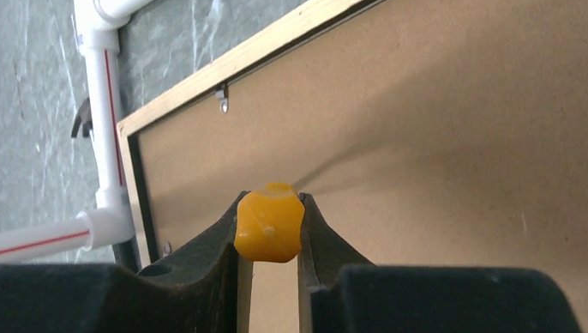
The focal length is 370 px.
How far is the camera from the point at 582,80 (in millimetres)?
127

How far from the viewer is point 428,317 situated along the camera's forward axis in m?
0.031

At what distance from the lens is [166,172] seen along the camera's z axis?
293mm

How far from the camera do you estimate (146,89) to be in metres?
0.320

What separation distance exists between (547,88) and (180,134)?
227 millimetres

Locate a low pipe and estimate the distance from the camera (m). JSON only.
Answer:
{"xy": [16, 242], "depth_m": 0.268}

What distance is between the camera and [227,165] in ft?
0.806

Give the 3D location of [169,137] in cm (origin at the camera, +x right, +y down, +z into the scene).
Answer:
(-9.7, -2.2, 28.6)

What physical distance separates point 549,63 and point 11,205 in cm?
75.9

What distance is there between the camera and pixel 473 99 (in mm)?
149

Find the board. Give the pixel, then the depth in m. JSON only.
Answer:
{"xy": [453, 165], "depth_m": 0.156}

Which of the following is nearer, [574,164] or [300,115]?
[574,164]

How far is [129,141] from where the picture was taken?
31.1cm

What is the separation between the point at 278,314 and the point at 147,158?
169mm

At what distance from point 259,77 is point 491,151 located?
13.2cm

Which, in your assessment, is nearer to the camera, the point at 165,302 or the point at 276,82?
the point at 165,302

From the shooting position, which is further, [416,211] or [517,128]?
[416,211]

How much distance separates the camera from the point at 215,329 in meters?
0.064

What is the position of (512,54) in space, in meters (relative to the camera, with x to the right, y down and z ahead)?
(0.083, -0.042, 0.139)
